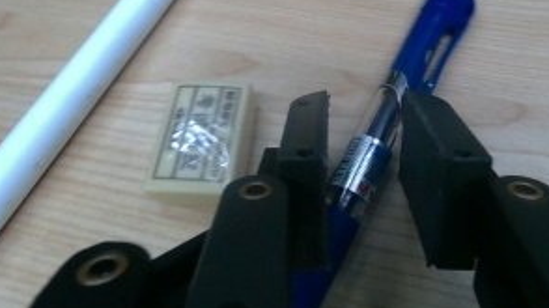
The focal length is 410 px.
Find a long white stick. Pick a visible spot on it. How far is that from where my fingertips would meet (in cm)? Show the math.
Where the fingertips would meet: pixel (358, 133), depth ≈ 11.2 cm
Long white stick: pixel (90, 64), depth ≈ 12.0 cm
Ahead = object depth − fingertip depth = 12.0 − 11.2 = 0.8 cm
Right of the fingertips ≈ -7.9 cm
Down from the fingertips ≈ -2.0 cm
Total distance = √(ahead² + right² + down²) = √(0.8² + (-7.9)² + (-2.0)²) = 8.2 cm
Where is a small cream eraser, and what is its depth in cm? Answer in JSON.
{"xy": [202, 139], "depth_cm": 10.4}
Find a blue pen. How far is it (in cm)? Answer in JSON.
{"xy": [436, 27], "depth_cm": 12.2}
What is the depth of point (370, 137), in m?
0.09
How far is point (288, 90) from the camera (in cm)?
12.5
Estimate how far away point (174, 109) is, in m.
0.11
